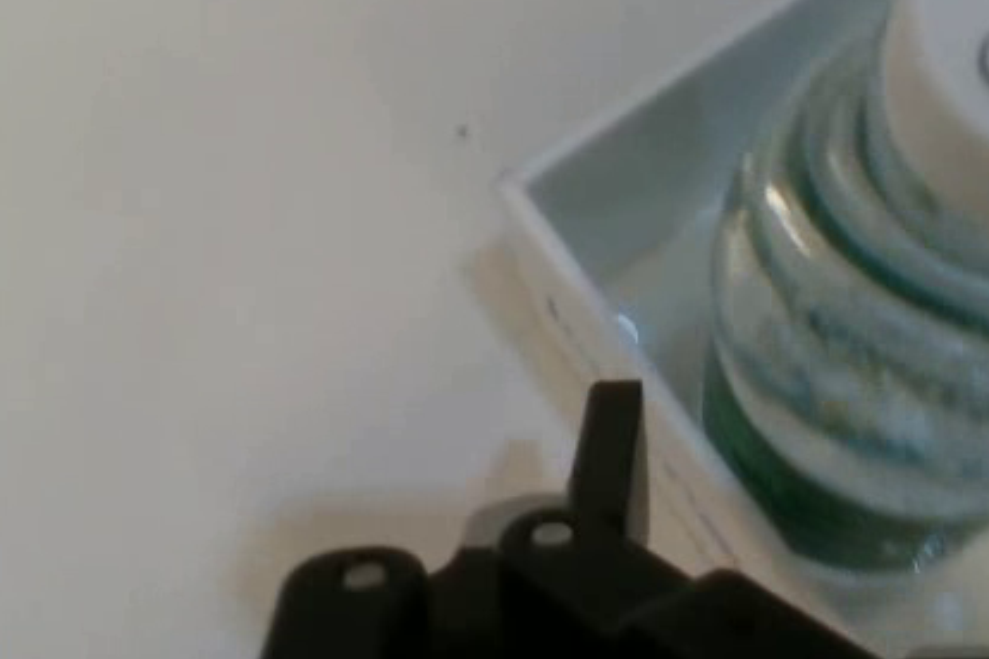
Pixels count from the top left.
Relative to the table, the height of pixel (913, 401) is 5.3 inches.
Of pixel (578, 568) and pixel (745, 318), pixel (578, 568) is higher.
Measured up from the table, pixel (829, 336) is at 5.5 inches.
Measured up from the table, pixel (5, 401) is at 0.0 inches.
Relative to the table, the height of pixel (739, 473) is 3.0 inches.
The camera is 12.0 inches above the table.
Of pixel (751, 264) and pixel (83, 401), pixel (751, 264) is higher.
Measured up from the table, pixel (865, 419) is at 5.0 inches.
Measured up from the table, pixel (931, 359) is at 5.7 inches.
